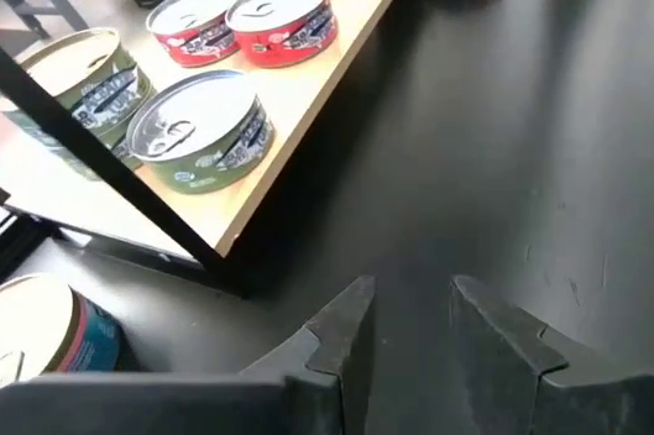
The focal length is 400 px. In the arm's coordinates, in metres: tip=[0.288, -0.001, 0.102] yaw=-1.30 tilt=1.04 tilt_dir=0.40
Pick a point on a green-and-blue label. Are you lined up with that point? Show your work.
Green-and-blue label: at (244, 145)
Going straight down, the gripper lands at: (450, 405)
Gap right in the image ≈ -0.107 m
Gap up in the image ≈ 0.139 m
Image right, in the arm's axes = (cos(yaw), sin(yaw)) = (cos(-1.30), sin(-1.30)) = (0.267, -0.964)
Image up, in the arm's axes = (-sin(yaw), cos(yaw)) = (0.964, 0.267)
Move = gap right × image right + gap up × image up = -0.107 × (0.267, -0.964) + 0.139 × (0.964, 0.267) = (0.105, 0.140) m
New position = tip + move = (0.288, -0.001) + (0.105, 0.140) = (0.393, 0.139) m
Distance to move = √(0.105² + 0.140²) = 0.175 m
Lined up (within 0.02 m)? 0.175 ≥ 0.02, so no
